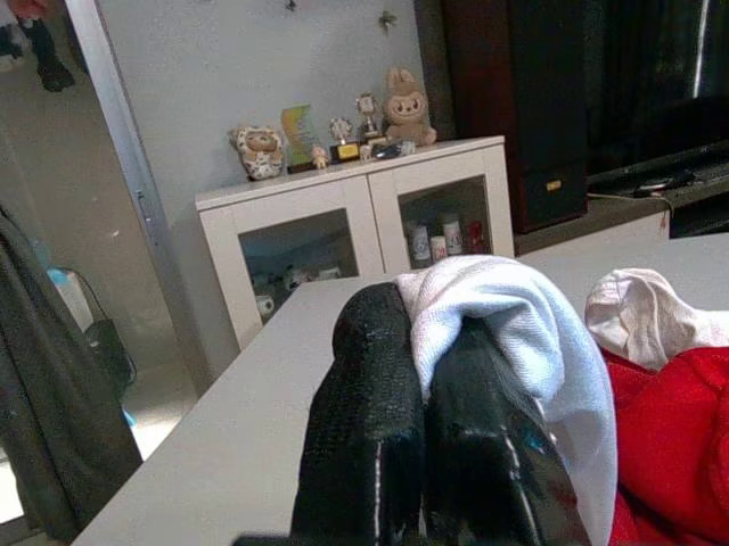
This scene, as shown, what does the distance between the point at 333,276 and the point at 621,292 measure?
771 mm

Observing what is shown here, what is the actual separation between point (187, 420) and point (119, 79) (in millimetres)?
1088

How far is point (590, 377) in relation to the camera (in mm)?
86

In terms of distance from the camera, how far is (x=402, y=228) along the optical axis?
1.12 m

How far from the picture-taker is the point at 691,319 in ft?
1.17

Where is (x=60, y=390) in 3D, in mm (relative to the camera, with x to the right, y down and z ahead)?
(-755, 289, 1120)

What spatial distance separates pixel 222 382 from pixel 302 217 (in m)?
0.53

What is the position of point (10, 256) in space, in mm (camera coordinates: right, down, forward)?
(-825, -38, 1052)

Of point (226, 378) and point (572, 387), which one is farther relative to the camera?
point (226, 378)

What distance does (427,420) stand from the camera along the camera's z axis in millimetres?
62

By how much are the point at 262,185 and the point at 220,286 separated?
247mm

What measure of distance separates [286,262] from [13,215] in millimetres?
662

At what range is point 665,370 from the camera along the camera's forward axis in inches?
11.64

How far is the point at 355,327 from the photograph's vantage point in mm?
73

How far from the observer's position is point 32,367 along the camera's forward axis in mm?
1103

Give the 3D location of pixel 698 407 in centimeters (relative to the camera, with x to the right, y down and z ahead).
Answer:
(18.2, 7.4, 25.2)

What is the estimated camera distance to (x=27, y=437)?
43.94 inches

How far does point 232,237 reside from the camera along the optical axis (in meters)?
0.98

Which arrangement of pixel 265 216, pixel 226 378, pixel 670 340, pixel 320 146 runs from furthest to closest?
pixel 320 146, pixel 265 216, pixel 226 378, pixel 670 340

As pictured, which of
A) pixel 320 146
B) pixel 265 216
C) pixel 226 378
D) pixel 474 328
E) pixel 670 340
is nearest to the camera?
pixel 474 328

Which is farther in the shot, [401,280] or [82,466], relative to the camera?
[82,466]

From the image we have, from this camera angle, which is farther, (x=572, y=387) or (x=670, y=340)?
(x=670, y=340)
